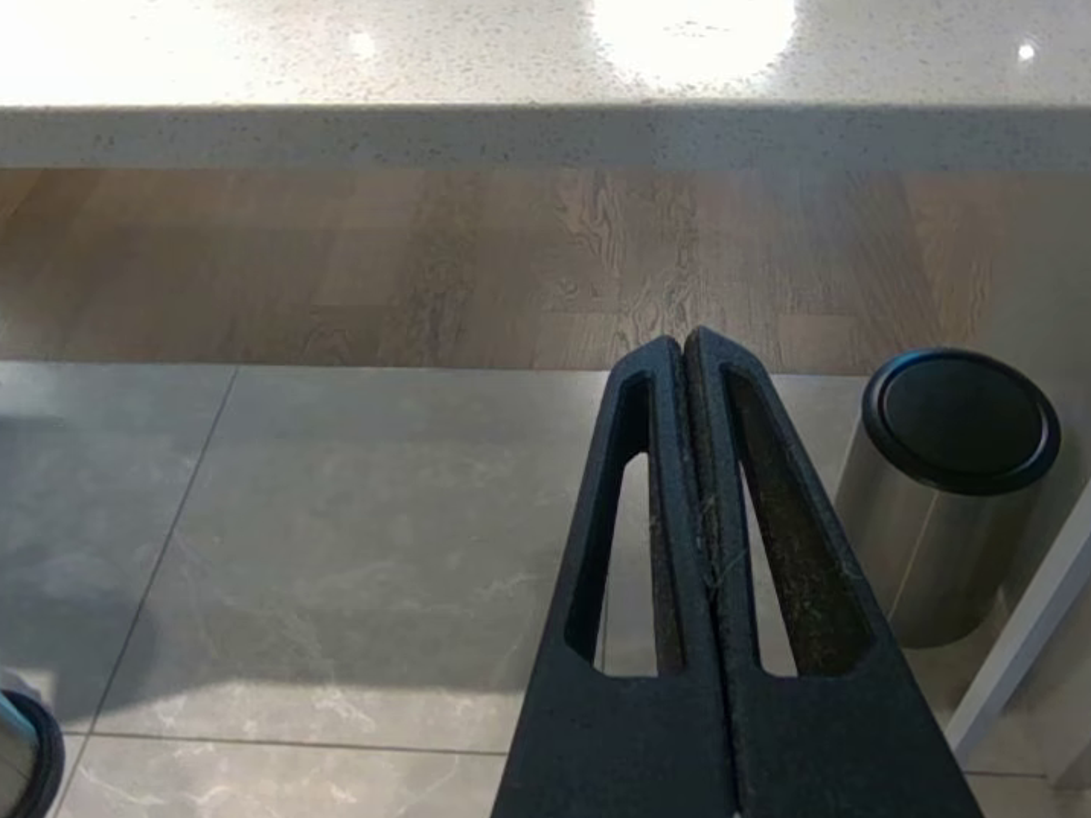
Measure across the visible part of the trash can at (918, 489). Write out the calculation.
True span ≈ 19.5 cm
Edges: (847, 460), (1022, 532)
Span in the image = √((1022 − 847)² + (532 − 460)²) = 189 px
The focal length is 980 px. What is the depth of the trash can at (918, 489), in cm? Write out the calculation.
Distance from the camera = focal length × true span / span in the image = 980 × 19.5 / 189 = 101.1 cm
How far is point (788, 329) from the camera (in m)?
1.532
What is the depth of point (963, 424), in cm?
102.3
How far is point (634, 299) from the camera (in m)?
1.585
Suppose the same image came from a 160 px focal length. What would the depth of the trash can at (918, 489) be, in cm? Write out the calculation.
Distance from the camera = focal length × true span / span in the image = 160 × 19.5 / 189 = 16.5 cm
